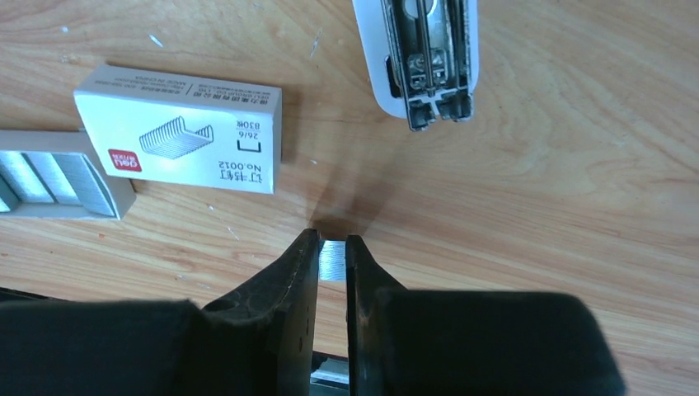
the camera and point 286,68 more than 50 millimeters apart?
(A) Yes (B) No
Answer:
A
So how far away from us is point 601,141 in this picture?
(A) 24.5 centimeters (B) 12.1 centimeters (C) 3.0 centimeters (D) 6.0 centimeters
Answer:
B
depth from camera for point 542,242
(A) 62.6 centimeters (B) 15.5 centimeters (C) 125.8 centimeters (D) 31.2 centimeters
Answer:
B
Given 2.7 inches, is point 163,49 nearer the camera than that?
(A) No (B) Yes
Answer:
A
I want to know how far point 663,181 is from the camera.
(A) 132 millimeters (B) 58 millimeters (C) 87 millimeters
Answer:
A
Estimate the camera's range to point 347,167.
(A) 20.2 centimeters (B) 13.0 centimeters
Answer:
B
